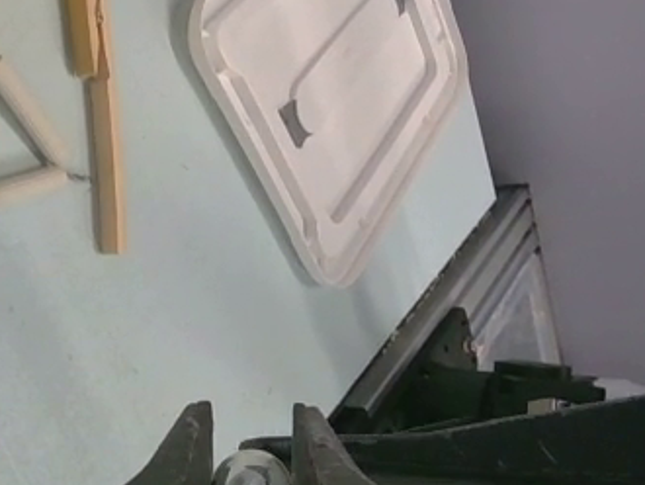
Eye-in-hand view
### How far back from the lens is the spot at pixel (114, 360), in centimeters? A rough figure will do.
approximately 39 centimeters

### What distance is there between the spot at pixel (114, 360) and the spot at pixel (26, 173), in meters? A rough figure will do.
approximately 0.11 meters

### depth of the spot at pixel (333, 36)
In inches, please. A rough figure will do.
approximately 21 inches

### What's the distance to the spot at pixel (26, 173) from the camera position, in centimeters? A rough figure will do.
approximately 34 centimeters

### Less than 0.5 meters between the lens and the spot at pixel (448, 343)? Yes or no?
no

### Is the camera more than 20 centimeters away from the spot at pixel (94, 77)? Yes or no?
yes

